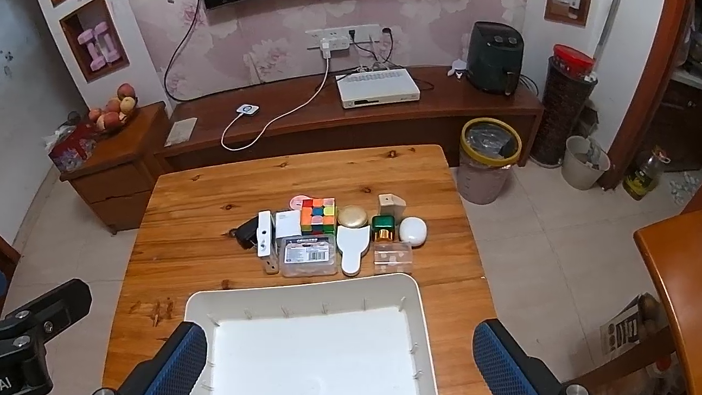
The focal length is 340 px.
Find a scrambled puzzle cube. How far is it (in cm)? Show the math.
Pixel: (319, 211)
Opposite edges: (317, 198), (317, 234)
Apparent size = 234 - 198 = 36 px
Real size ≈ 6.0 cm
Distance = focal length * real size / apparent size = 340 * 6.0 / 36 = 56.7 cm
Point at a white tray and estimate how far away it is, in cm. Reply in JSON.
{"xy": [316, 380], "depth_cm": 42.3}
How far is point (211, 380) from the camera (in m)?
0.426
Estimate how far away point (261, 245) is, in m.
0.500
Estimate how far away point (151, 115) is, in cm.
126.1
